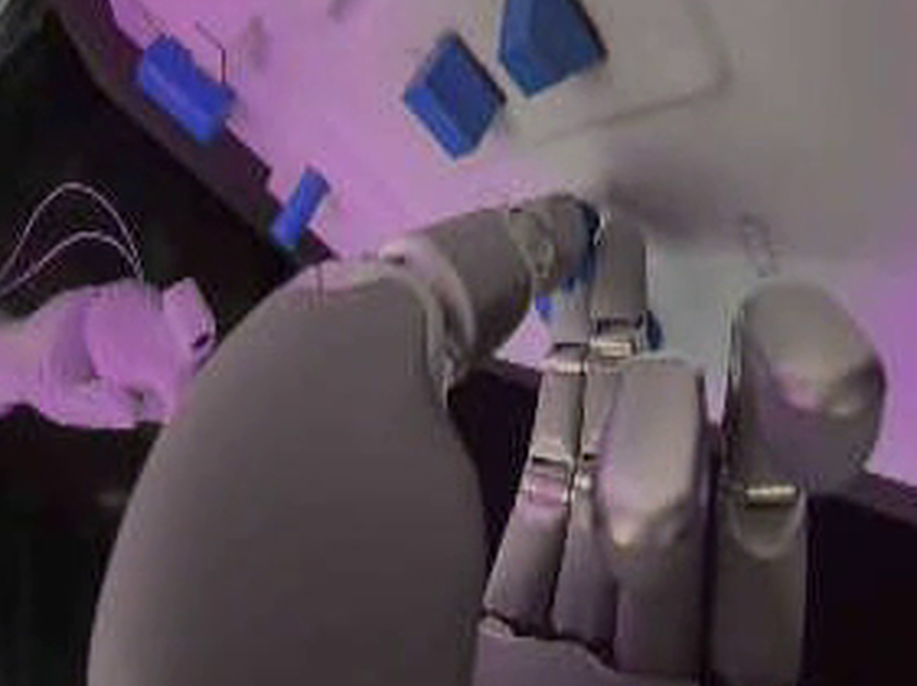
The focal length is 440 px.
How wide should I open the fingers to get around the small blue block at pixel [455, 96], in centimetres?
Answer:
2.1
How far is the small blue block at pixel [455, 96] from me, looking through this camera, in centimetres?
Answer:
10.6
